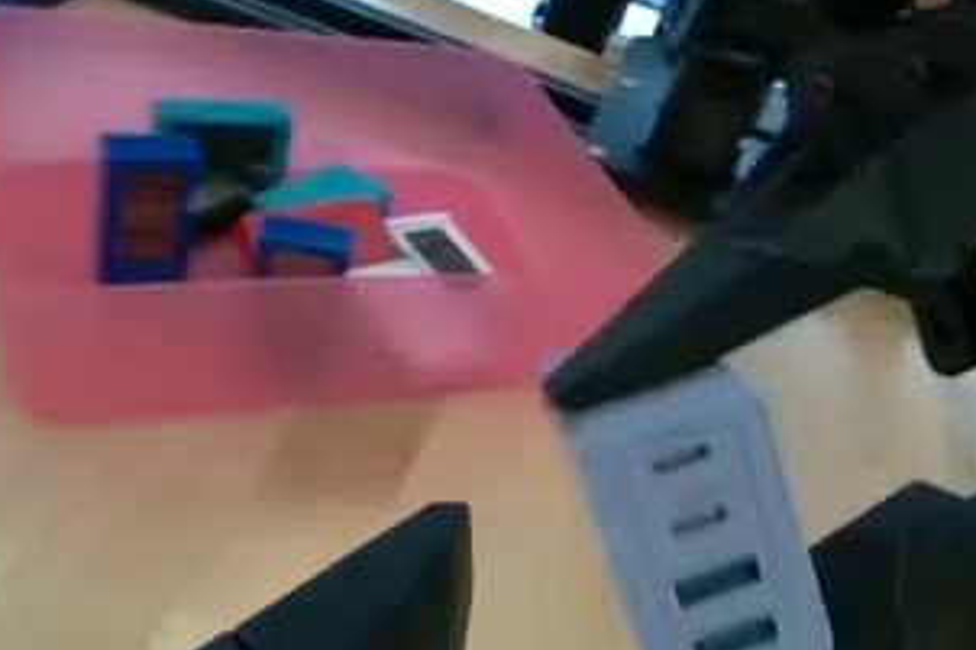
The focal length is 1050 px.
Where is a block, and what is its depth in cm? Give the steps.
Location: (693, 548)
Edges: (611, 571), (793, 514)
Span in the image = √((793 − 611)² + (571 − 514)²) = 191 px
Real span ≈ 2.7 cm
Distance = focal length × real span / span in the image = 1050 × 2.7 / 191 = 14.8 cm
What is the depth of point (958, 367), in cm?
20.4
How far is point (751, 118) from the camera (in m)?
0.589
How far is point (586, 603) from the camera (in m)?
0.376
